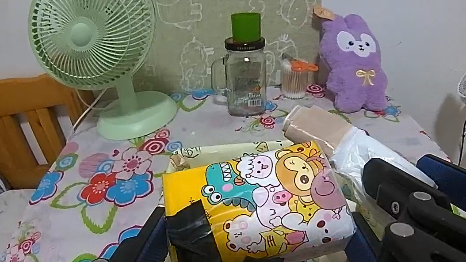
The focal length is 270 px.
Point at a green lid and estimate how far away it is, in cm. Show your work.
Pixel: (244, 23)
Opposite edges: (231, 27), (260, 27)
Span in pixels = 260 - 231 = 29 px
Actual span ≈ 4.8 cm
Distance = focal length · actual span / span in pixels = 270 · 4.8 / 29 = 44.7 cm
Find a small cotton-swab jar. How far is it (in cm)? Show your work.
Pixel: (296, 73)
Opposite edges: (281, 78), (311, 79)
Span in pixels = √((311 - 281)² + (79 - 78)²) = 30 px
Actual span ≈ 6.3 cm
Distance = focal length · actual span / span in pixels = 270 · 6.3 / 30 = 56.7 cm
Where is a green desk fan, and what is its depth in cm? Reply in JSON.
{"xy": [92, 13], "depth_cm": 29.4}
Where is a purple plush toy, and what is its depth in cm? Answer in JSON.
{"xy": [357, 81], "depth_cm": 49.6}
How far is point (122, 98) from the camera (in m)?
0.48
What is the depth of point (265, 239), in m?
0.10
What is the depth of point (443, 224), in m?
0.07
